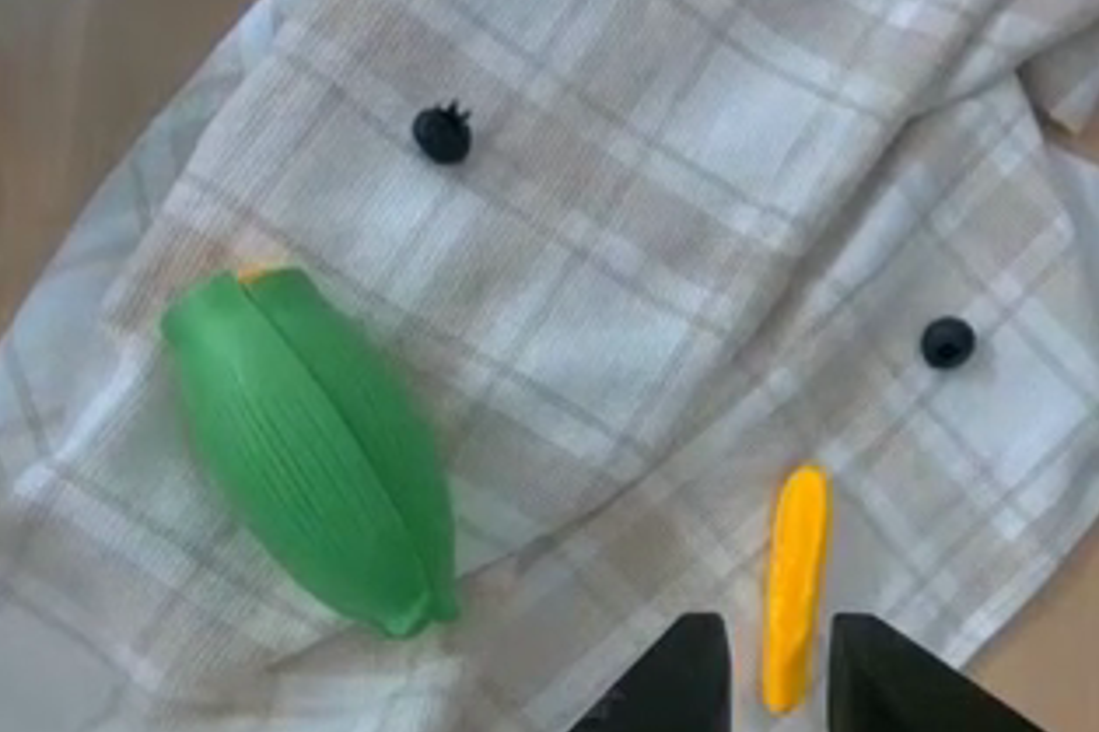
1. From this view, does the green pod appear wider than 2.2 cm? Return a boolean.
true
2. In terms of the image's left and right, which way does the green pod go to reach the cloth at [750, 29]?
right
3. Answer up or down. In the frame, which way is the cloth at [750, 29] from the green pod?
up
